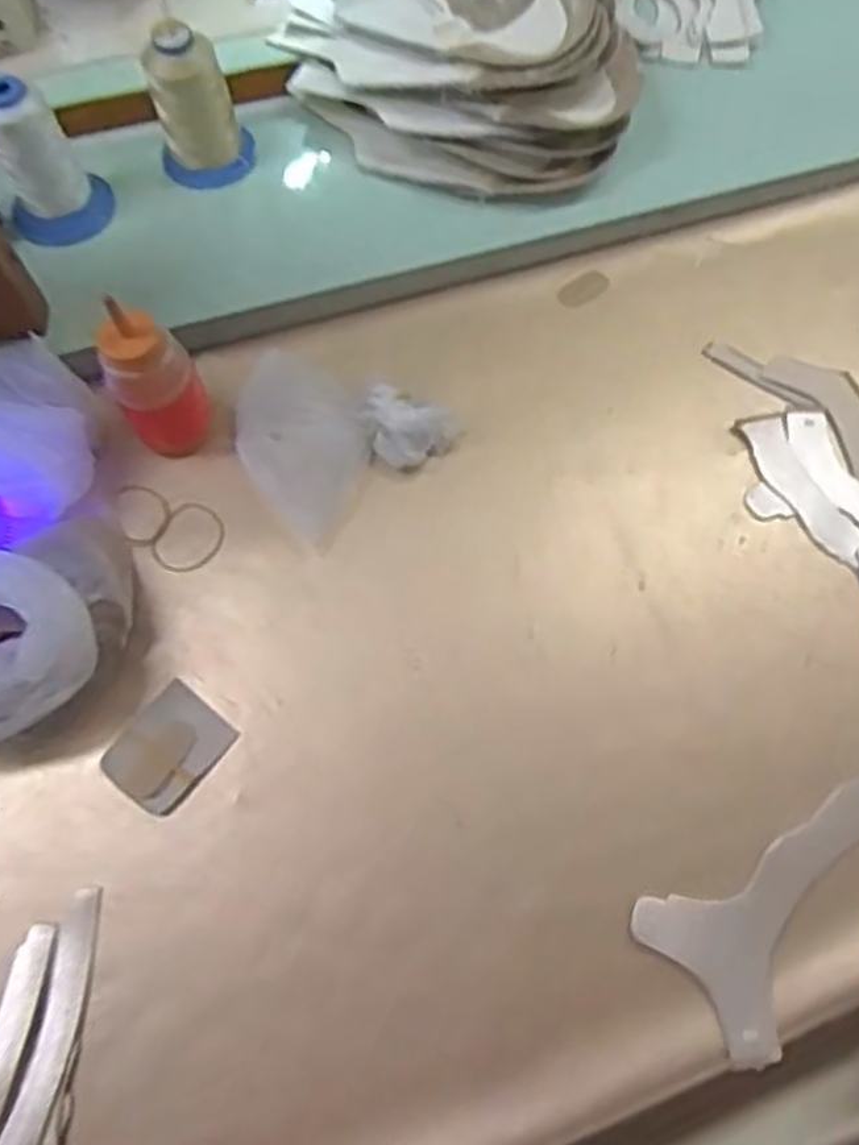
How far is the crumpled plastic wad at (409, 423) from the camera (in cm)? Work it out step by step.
Opposite edges: (366, 429), (457, 429)
True size ~ 6.1 cm
Size in pixels = 457 - 366 = 91 px
Focal length ~ 940 px
Distance = focal length * true size / size in pixels = 940 * 6.1 / 91 = 63.0 cm
